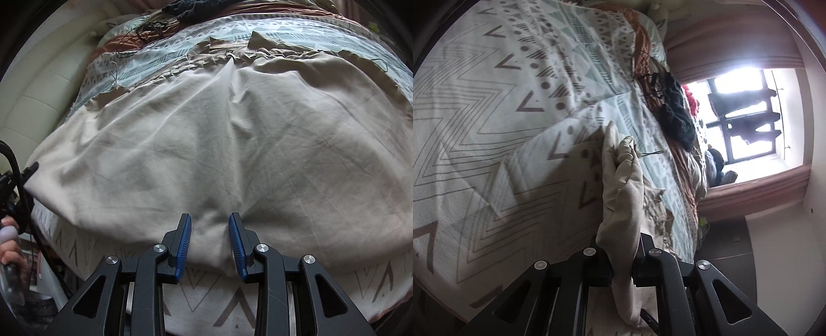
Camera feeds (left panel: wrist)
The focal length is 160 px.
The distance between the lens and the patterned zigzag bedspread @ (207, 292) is 103 millimetres.
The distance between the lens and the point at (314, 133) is 117 millimetres.
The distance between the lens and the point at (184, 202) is 128 millimetres.
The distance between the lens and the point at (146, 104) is 187 millimetres.
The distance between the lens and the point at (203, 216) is 120 millimetres.
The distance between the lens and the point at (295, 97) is 135 millimetres.
